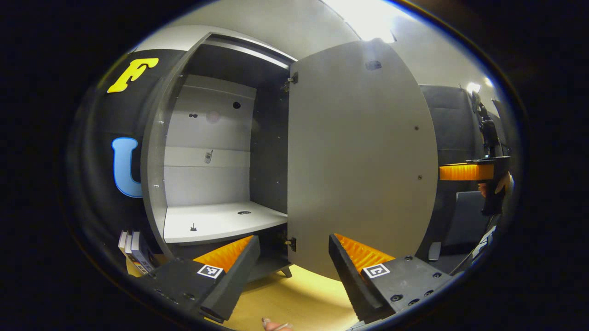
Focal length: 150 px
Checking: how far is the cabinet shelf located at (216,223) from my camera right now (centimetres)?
32.3
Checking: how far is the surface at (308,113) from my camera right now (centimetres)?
35.8
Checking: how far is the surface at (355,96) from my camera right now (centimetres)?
26.4
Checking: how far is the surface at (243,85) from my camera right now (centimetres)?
56.2
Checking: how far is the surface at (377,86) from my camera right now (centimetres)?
22.4
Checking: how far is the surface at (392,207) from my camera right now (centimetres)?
21.8
